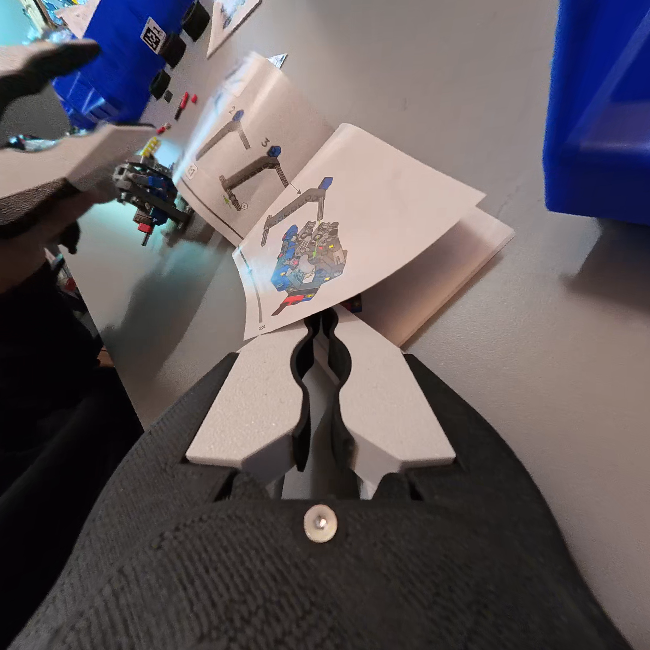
| front-most of the surface at x=74, y=404, the surface at x=398, y=411 | The surface at x=398, y=411. |
| front-most of the surface at x=632, y=494, the surface at x=68, y=454 | The surface at x=632, y=494. |
| front-most of the surface at x=5, y=266, the surface at x=421, y=460 | The surface at x=421, y=460. |
| the surface at x=21, y=343 depth value | 26.3 cm. |
| distance from the surface at x=632, y=494 to the surface at x=421, y=460 | 7.2 cm. |
